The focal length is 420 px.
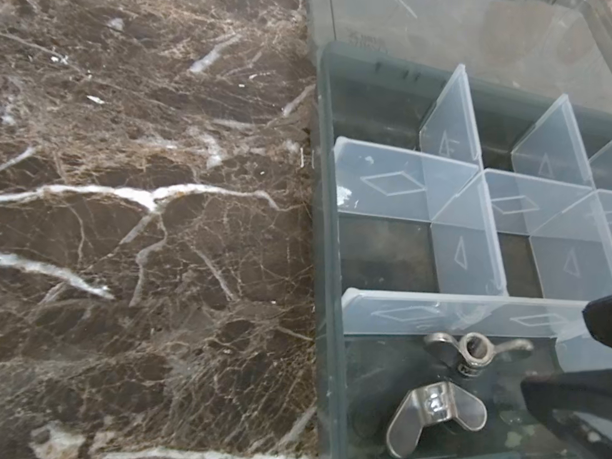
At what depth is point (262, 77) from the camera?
0.27 meters

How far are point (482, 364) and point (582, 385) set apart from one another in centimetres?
8.2

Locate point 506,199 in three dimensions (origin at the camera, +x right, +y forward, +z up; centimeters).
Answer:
(11.1, 21.9, 1.5)

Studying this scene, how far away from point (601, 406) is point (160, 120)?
23.1 centimetres

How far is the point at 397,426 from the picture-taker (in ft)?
0.59

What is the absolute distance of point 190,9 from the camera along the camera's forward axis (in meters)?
0.28

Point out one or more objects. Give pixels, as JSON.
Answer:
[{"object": "clear lid", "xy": [436, 14]}]

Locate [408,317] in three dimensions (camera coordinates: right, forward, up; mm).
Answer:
(46, 181, -37)

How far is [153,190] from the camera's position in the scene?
22.4cm

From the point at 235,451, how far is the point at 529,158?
0.781 ft

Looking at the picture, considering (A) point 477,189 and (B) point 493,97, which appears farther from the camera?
(B) point 493,97

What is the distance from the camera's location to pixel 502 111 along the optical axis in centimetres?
25.8

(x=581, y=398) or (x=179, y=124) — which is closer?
(x=581, y=398)

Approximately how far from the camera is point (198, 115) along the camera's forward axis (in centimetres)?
24.9

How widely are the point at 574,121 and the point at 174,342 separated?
0.24 m

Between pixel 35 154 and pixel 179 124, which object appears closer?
pixel 35 154

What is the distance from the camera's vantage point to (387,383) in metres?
0.20

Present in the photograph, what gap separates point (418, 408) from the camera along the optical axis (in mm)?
182
